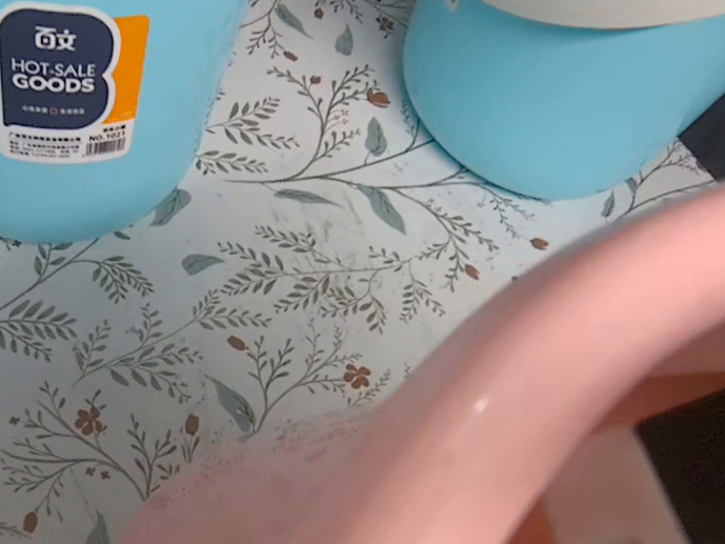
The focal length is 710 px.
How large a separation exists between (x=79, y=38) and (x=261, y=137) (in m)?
0.200

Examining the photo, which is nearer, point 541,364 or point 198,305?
point 541,364

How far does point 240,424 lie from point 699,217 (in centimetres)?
25.9

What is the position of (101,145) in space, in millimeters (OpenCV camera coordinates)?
(-105, -48, 281)

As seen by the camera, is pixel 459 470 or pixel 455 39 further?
pixel 455 39

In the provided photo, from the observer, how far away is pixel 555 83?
1.371ft

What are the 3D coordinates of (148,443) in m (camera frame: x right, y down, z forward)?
(-0.094, 0.070, 0.298)

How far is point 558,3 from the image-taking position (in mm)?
373

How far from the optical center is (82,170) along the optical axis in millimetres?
289

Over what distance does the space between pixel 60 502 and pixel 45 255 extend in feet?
0.402

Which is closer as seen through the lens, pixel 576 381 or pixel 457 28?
pixel 576 381

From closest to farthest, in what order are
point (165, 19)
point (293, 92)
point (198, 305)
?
point (165, 19)
point (198, 305)
point (293, 92)

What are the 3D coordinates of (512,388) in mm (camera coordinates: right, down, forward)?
(13, 11, 71)

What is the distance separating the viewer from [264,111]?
1.476ft

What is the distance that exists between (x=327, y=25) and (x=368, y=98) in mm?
64

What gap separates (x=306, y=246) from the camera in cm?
40.1

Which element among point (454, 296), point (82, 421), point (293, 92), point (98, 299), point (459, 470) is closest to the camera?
point (459, 470)

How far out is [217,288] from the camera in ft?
1.187

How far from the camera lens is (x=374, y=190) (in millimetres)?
447

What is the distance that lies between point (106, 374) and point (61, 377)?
21 millimetres

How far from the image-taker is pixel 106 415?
297mm

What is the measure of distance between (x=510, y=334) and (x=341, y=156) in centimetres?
38.5

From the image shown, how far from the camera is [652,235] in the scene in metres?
0.087
